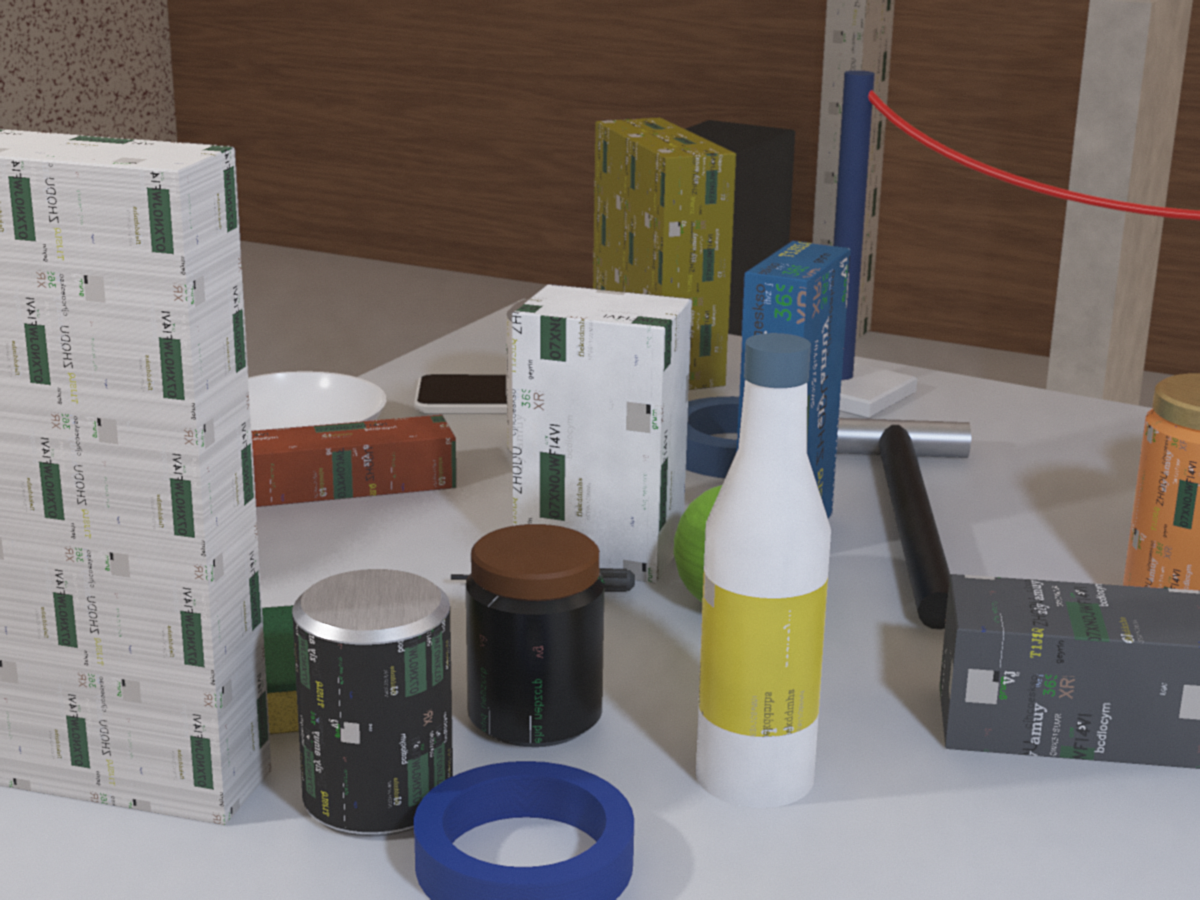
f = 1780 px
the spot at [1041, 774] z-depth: 91.0 cm
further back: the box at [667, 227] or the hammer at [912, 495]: the box
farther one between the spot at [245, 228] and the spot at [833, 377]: the spot at [245, 228]
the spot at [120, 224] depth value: 75.5 cm
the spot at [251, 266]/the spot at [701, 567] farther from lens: the spot at [251, 266]
